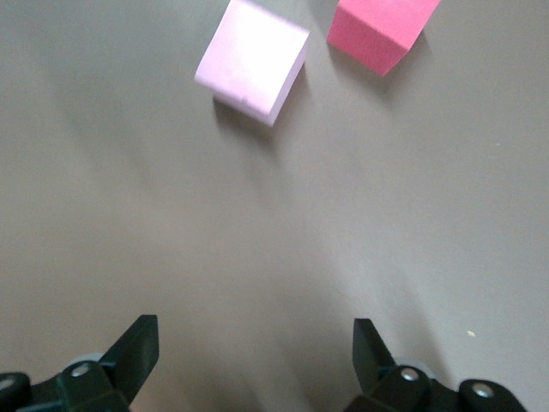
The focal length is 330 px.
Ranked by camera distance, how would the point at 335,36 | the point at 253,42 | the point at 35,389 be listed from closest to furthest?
the point at 35,389 → the point at 253,42 → the point at 335,36

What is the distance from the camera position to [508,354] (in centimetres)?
30.8

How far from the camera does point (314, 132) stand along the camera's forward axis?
0.963 ft

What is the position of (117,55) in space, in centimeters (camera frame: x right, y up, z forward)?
(-14.1, 13.7, 29.2)

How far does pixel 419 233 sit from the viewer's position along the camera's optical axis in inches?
11.79

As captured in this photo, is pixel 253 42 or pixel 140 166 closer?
pixel 253 42

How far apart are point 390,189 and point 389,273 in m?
0.077

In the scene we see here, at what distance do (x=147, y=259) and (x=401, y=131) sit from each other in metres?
0.258

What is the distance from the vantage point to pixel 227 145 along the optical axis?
297 millimetres

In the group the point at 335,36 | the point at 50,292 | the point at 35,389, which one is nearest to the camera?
the point at 35,389

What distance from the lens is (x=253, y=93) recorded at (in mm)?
234

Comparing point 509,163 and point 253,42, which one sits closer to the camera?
point 253,42

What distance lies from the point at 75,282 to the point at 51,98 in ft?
0.561

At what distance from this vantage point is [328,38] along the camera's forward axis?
27.7cm

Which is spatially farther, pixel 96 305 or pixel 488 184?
pixel 96 305

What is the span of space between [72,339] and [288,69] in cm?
31.6

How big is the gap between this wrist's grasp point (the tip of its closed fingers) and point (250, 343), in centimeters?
16.3

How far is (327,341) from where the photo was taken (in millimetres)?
311

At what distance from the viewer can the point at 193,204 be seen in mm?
303

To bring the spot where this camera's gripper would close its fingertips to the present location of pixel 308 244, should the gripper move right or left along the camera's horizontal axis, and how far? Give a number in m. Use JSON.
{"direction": "right", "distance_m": 0.039}

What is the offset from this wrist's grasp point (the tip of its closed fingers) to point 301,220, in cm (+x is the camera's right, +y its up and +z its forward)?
(3.2, 5.3, 13.7)

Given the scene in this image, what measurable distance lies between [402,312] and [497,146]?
0.171m

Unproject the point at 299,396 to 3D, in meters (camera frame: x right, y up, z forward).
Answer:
(0.022, -0.179, 0.317)

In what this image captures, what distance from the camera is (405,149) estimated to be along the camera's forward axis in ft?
0.960

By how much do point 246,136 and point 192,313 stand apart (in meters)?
0.172

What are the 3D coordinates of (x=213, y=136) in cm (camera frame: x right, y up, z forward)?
(-5.7, 6.5, 29.6)

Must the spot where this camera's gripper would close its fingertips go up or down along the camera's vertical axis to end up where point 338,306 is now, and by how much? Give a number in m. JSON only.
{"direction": "down", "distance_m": 0.028}
